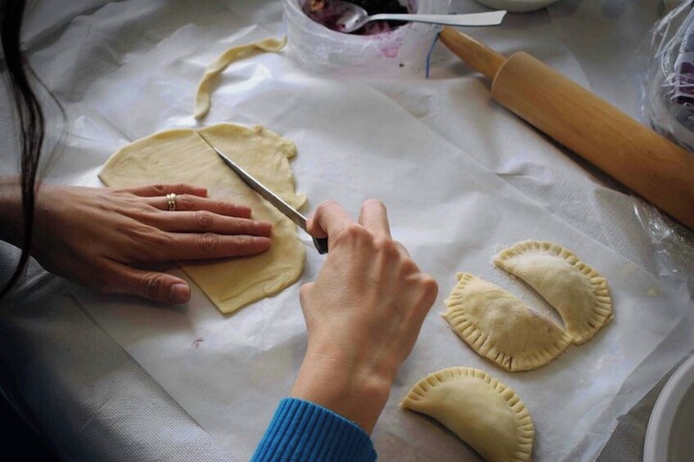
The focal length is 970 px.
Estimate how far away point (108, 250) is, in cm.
62.7
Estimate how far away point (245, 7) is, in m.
0.85
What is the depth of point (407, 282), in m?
0.59
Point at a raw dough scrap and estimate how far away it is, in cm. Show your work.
Position in the image: (228, 187)
Edges: (168, 132), (290, 284)
Apparent size = √((290 - 168)² + (284 - 132)²) = 195 px
Actual size ≈ 14.3 cm
Depth = focal length · actual size / apparent size = 970 · 14.3 / 195 = 71.1 cm
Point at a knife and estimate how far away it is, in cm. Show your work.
Position in the image: (269, 197)
Edges: (196, 132), (326, 248)
Apparent size = √((326 - 196)² + (248 - 132)²) = 174 px
Actual size ≈ 12.2 cm
Depth = focal length · actual size / apparent size = 970 · 12.2 / 174 = 68.0 cm
